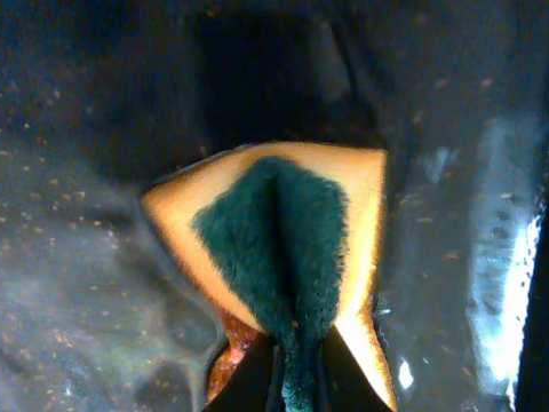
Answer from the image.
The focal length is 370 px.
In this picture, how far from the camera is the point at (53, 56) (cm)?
~8.4 centimeters.
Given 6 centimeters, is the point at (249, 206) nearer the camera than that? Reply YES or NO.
NO.
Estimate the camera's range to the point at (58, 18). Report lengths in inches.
~3.2 inches.
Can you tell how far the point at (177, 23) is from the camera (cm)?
~8.2 centimeters.
